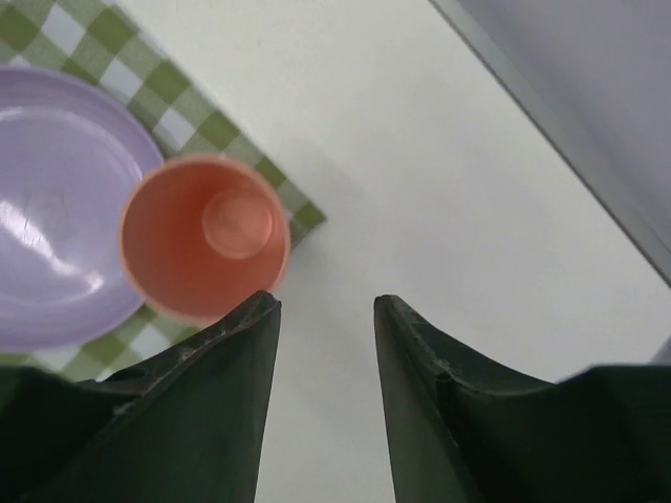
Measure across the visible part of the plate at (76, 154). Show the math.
Real size ≈ 18.7 cm
Edge pixels: (81, 81), (81, 343)
Apparent size = 343 − 81 = 262 px
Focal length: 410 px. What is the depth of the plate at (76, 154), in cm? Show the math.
Depth = focal length × real size ÷ apparent size = 410 × 18.7 ÷ 262 = 29.3 cm
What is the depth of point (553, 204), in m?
0.396
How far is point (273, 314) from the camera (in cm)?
13.5
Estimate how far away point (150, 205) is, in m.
0.227
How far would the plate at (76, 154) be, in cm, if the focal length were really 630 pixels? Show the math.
Depth = focal length × real size ÷ apparent size = 630 × 18.7 ÷ 262 = 45.0 cm
